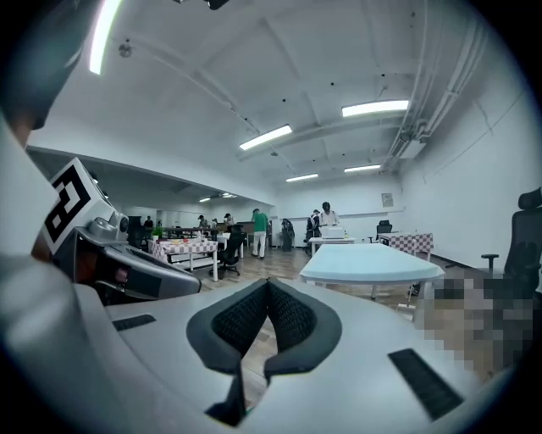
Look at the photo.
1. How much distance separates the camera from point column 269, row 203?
Point column 269, row 203 sits 6038 mm from the camera.
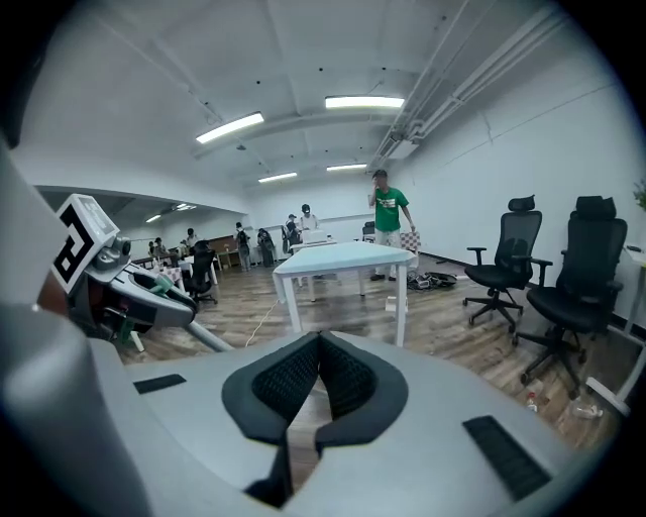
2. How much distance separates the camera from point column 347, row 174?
Point column 347, row 174 sits 5452 mm from the camera.
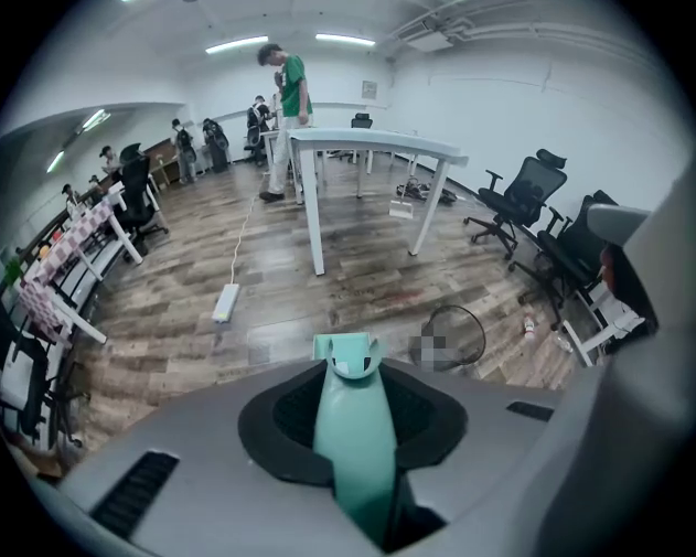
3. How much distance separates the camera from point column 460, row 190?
Point column 460, row 190 sits 2575 mm from the camera.
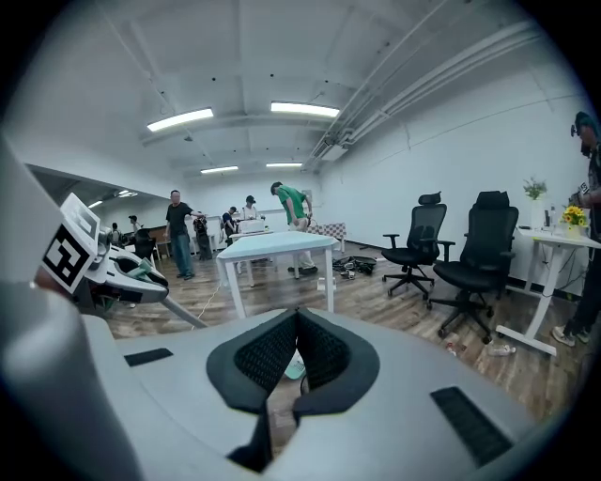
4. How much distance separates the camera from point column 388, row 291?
Point column 388, row 291 sits 1378 mm from the camera.
